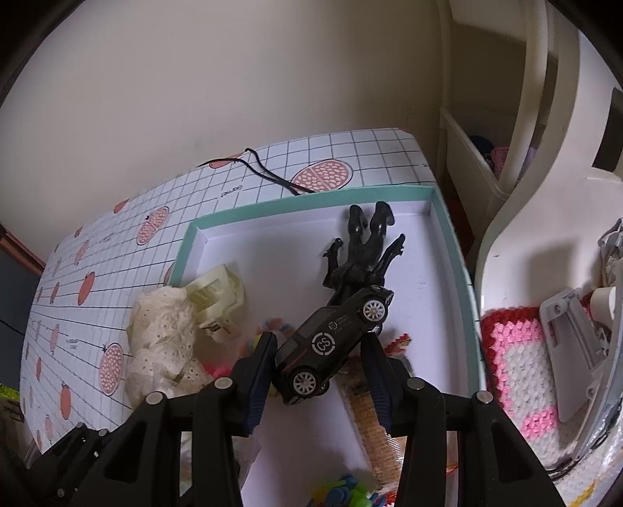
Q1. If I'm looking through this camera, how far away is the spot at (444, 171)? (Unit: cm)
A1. Roughly 36.6 cm from the viewpoint.

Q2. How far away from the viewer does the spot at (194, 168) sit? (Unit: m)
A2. The depth is 0.337 m.

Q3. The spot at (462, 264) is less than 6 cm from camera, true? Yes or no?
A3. no

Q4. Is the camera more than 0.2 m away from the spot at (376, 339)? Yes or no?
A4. no

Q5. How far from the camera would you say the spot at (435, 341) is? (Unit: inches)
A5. Somewhere near 5.6 in.

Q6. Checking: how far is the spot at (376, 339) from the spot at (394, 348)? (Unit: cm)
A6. Looks like 3.6 cm.

